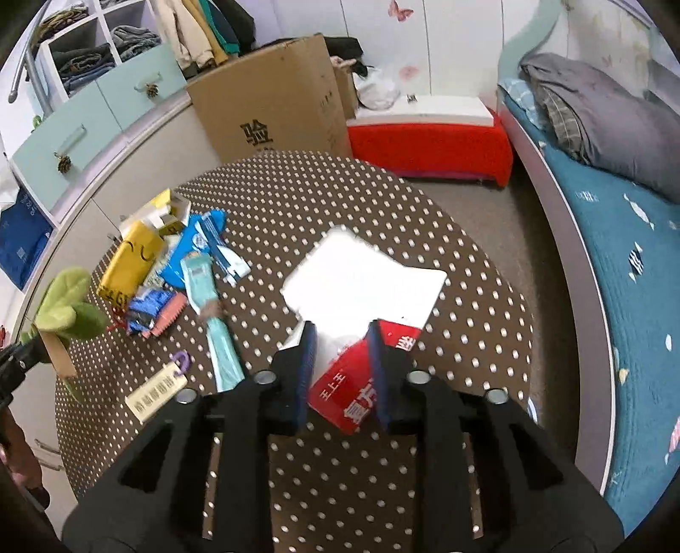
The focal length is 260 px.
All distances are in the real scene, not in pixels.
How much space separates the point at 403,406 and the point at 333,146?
0.94 metres

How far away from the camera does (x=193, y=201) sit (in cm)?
31.1

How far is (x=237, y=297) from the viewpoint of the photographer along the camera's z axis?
0.646 feet

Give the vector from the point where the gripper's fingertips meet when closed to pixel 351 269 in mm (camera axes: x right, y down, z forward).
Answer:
(6, -32, 56)

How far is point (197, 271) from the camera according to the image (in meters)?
0.21

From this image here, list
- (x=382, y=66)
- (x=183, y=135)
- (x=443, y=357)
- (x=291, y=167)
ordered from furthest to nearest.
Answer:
(x=382, y=66)
(x=183, y=135)
(x=291, y=167)
(x=443, y=357)

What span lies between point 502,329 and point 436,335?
0.145ft

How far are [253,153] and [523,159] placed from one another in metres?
1.11

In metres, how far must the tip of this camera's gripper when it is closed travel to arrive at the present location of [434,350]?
0.06

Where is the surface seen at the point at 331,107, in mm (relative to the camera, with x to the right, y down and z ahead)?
(-39, -571, 846)

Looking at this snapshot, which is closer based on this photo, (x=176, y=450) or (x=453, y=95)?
(x=176, y=450)

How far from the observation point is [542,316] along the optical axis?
748 millimetres

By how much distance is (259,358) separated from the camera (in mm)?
161

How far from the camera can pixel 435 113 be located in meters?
0.98

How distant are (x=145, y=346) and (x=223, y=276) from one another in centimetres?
10.8

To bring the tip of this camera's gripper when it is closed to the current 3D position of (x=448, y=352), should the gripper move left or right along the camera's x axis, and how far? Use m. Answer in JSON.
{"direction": "right", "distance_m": 0.062}

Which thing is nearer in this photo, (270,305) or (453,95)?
(270,305)

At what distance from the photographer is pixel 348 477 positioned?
0.350 feet

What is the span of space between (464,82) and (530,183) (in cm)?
66.5

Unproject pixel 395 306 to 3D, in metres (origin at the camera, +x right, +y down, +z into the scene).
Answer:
(0.034, 0.028, 0.161)

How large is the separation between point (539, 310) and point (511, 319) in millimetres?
902

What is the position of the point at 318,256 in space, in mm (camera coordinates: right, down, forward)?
(-18, -5, 199)

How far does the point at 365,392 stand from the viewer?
120mm

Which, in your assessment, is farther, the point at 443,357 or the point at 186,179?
the point at 186,179

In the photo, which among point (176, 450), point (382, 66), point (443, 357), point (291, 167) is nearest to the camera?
point (176, 450)

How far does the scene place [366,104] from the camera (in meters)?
1.09

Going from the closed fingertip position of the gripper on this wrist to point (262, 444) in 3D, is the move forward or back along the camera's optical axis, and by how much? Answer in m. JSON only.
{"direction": "back", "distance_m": 0.077}
